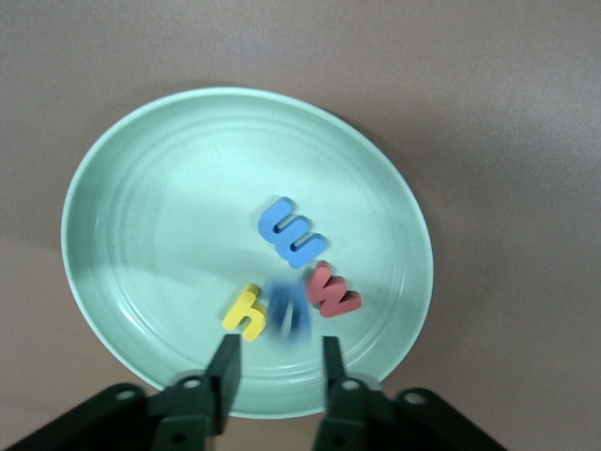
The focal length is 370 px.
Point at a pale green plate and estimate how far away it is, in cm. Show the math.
Location: (141, 188)
Endpoints: (70, 185), (424, 317)
Span in pixels = sqrt((424 - 70)**2 + (317 - 185)**2) = 378 px
Actual span ~ 19.4 cm
Distance = focal length * actual span / span in pixels = 370 * 19.4 / 378 = 19.0 cm
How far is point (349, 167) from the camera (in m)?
0.183
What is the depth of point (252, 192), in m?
0.199
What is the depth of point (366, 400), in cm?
11.2
